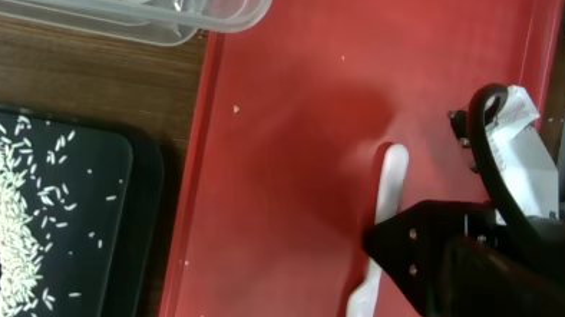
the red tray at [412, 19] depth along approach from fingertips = 26.9 cm
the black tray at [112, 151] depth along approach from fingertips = 16.3 cm
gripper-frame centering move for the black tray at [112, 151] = 6.4 cm left, 8.0 cm down
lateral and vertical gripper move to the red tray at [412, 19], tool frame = 14.4 cm right, 3.0 cm down
